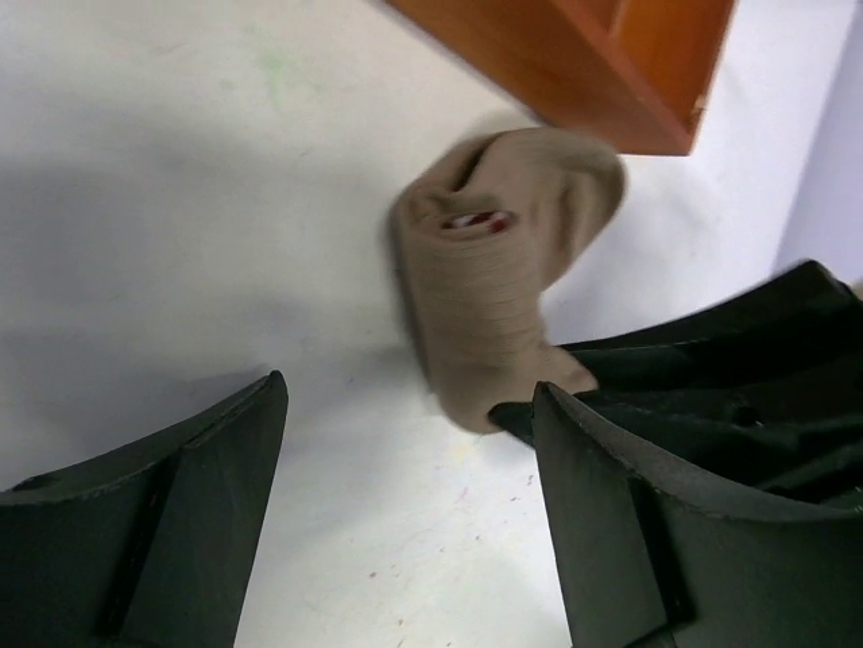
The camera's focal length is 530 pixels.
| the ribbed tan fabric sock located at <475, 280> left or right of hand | Right |
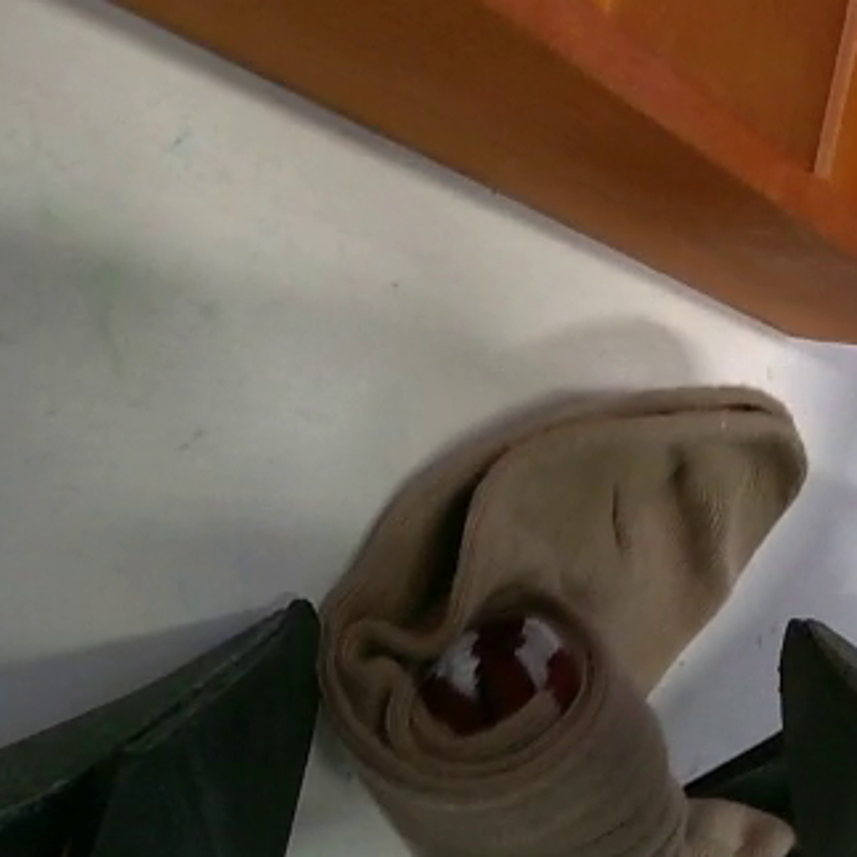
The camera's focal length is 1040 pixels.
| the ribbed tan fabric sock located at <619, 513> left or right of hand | Right |
